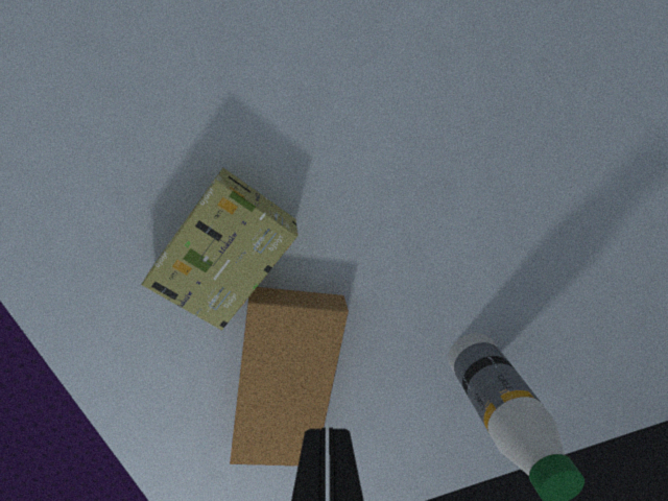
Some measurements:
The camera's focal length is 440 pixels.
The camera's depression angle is 66°.
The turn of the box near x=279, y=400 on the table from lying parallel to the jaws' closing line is 80°.
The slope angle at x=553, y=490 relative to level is 0°.
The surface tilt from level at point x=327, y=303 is 90°.
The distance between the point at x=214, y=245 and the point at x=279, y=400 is 15 cm.
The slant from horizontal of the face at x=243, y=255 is 0°.
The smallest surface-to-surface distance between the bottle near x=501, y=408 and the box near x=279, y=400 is 11 cm.
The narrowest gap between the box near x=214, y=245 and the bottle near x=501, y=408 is 19 cm.
